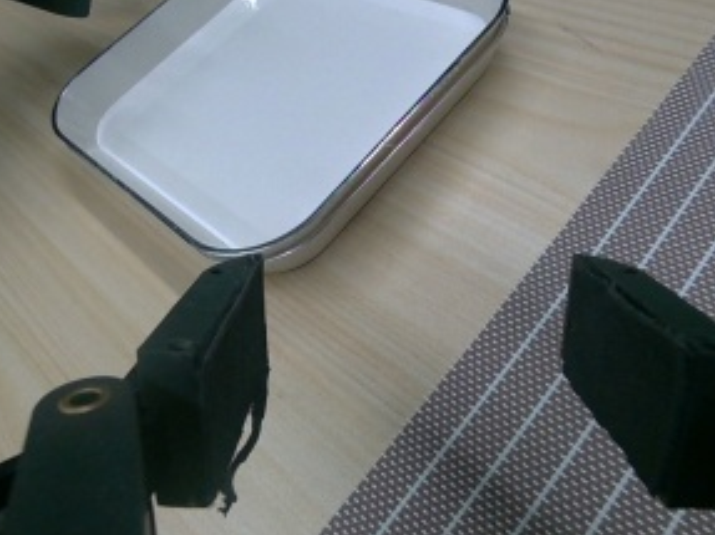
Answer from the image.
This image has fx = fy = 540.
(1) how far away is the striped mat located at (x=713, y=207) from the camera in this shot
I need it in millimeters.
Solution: 157 millimeters
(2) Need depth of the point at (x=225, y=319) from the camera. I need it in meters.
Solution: 0.077 meters
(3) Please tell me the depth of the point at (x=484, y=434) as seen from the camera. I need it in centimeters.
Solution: 14.3 centimeters
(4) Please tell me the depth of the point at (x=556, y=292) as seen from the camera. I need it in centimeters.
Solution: 15.7 centimeters
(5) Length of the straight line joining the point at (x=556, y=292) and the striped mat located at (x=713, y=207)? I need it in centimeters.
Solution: 5.4 centimeters
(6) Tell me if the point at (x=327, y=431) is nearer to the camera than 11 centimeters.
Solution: no
